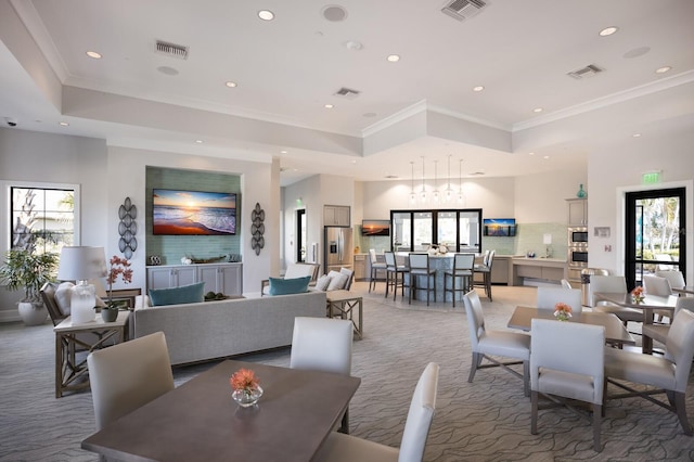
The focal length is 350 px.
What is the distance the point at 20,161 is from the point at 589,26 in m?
9.01

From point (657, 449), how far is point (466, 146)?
566 centimetres

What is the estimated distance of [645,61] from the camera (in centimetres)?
476

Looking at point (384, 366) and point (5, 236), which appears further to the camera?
point (5, 236)

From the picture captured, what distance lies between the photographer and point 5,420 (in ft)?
9.77

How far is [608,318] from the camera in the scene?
353cm

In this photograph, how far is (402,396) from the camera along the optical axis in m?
3.45

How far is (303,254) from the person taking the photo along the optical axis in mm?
12617

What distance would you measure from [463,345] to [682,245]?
456 cm

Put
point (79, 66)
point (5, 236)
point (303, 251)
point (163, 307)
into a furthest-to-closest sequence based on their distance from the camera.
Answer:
point (303, 251) → point (5, 236) → point (79, 66) → point (163, 307)

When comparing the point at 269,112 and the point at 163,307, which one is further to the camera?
the point at 269,112

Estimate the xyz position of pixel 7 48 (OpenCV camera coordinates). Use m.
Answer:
(-3.32, -1.79, 3.45)

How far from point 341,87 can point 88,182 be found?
527 centimetres

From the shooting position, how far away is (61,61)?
4.77 meters

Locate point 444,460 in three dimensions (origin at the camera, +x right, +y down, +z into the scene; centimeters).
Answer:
(68, 160, 247)

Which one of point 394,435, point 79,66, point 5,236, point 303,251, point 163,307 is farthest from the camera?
point 303,251

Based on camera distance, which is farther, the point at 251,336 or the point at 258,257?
the point at 258,257

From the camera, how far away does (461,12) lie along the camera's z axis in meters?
3.70

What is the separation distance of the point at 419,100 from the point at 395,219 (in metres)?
6.27

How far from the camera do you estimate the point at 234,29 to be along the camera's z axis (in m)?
4.03

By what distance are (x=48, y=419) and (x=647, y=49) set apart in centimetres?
756

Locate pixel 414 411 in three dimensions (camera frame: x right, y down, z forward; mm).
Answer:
(277, 738, 1444)

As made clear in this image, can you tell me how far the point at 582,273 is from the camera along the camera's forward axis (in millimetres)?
7270
